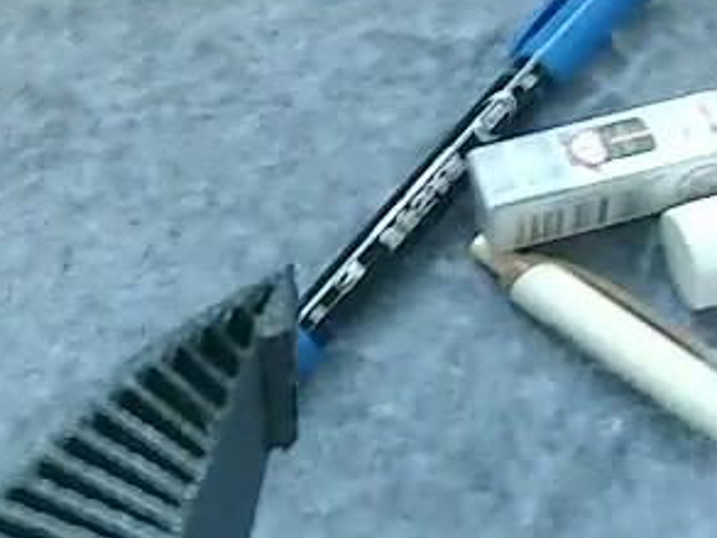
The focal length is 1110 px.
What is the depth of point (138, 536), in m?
0.091
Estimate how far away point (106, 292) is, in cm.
23.4
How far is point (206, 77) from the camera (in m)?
0.257
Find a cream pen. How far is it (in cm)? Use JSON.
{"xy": [586, 309], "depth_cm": 21.4}
